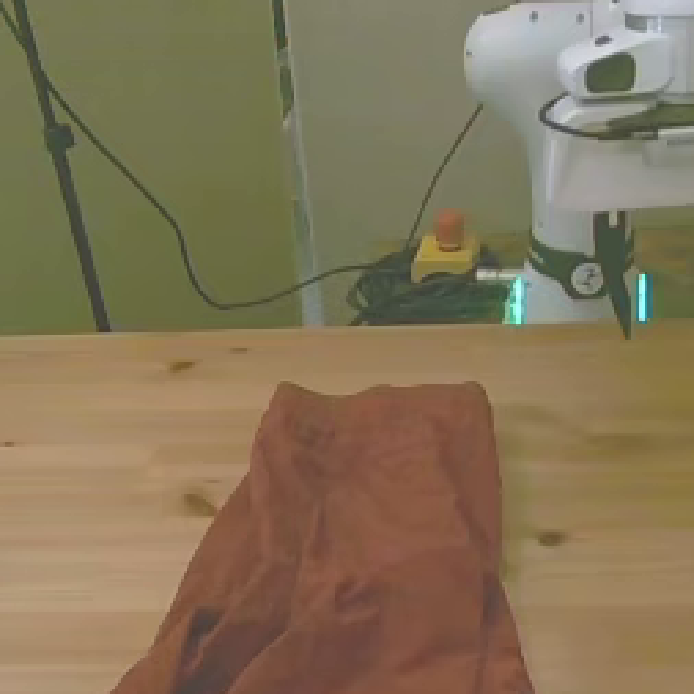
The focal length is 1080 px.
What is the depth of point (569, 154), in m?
0.703
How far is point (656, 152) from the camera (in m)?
0.707
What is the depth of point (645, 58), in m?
0.661
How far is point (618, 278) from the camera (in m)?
0.754
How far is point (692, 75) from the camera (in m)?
0.659
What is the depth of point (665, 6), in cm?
64.8
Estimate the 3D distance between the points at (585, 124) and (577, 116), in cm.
0.8
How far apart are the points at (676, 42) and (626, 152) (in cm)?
7.9
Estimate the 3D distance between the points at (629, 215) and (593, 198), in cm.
3.0
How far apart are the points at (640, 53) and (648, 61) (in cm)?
0.7
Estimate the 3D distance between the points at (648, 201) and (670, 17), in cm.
12.1
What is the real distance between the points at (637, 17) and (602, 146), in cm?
8.2
